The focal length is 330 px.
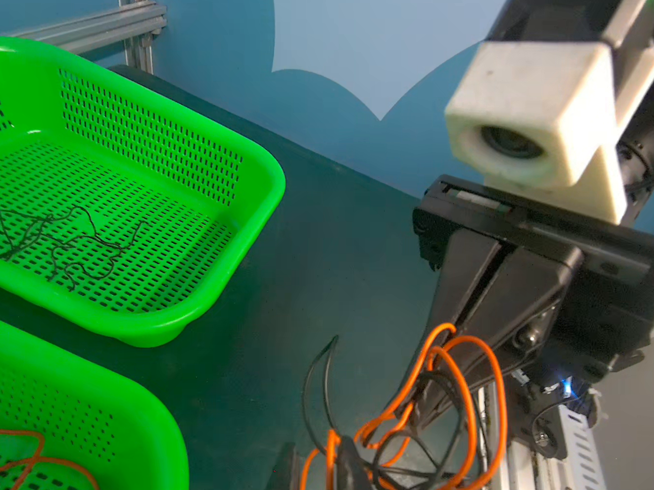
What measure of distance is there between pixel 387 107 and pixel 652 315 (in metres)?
0.523

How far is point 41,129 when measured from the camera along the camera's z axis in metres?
0.410

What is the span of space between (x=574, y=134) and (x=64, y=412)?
0.922 feet

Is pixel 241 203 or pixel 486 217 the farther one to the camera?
pixel 241 203

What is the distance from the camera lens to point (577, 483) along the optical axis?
1.167 feet

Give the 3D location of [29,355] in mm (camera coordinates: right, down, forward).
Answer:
(-173, 59, 182)

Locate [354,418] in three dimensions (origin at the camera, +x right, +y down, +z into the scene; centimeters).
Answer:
(2.6, 16.1, 32.0)

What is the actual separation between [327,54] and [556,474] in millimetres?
620

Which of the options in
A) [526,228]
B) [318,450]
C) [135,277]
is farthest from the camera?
[135,277]

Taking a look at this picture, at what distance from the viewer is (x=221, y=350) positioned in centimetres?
31.7

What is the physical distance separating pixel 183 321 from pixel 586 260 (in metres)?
0.237

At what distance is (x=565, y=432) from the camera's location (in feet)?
1.286

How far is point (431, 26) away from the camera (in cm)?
51.0

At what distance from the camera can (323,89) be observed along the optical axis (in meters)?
0.597

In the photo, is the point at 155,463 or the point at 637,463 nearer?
the point at 155,463

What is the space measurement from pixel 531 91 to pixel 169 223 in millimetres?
392

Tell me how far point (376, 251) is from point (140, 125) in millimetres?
344

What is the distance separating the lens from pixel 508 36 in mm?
92

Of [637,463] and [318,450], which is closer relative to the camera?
[318,450]

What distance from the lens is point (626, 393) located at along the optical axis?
46.8 cm

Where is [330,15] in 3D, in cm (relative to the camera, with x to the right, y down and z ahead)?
(0.5, -33.4, 52.9)

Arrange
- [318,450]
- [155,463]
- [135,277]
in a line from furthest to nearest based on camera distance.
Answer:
[135,277] > [318,450] > [155,463]

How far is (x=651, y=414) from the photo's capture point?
18.04 inches
